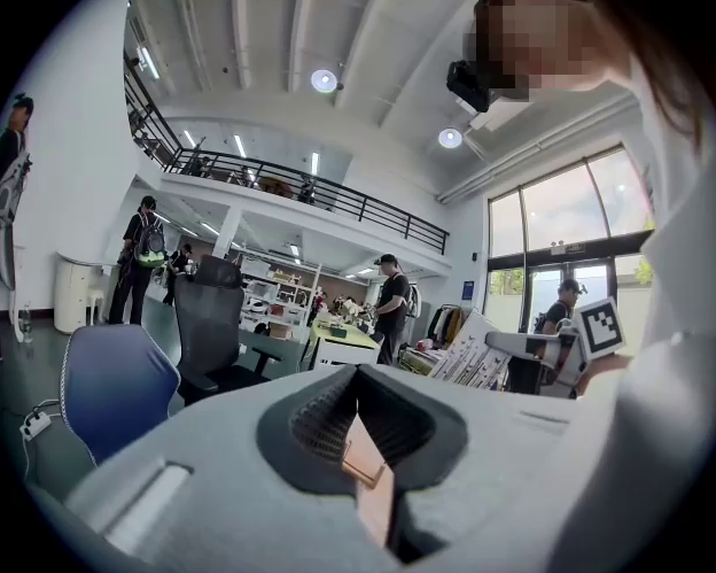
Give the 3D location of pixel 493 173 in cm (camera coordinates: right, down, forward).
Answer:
(324.1, -265.5, 299.8)

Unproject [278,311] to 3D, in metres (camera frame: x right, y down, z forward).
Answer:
(-1.775, 0.570, 3.627)

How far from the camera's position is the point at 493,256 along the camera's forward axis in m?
3.41

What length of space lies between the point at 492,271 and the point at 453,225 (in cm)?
184.4

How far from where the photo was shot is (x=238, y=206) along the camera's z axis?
9.550 ft

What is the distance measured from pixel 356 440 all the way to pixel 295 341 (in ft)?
12.37

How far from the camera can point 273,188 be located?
11.810ft

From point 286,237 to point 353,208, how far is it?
91.65 inches

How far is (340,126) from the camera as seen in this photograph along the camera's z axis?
3693 millimetres

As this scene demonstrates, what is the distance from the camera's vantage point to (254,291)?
312.8cm

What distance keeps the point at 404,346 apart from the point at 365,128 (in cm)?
586.3

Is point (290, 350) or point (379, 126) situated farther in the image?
point (379, 126)

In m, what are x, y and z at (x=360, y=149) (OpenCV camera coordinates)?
(0.078, -3.748, 3.964)

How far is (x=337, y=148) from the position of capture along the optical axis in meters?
3.85

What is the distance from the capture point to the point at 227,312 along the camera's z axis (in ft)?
3.22

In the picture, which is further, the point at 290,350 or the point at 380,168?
the point at 380,168

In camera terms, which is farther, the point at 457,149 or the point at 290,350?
the point at 457,149

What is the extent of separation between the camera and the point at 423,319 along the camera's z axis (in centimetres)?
453.4

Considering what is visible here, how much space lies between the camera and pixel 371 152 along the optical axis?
4.03 metres

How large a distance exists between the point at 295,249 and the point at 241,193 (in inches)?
88.36

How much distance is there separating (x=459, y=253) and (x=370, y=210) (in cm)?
259.6
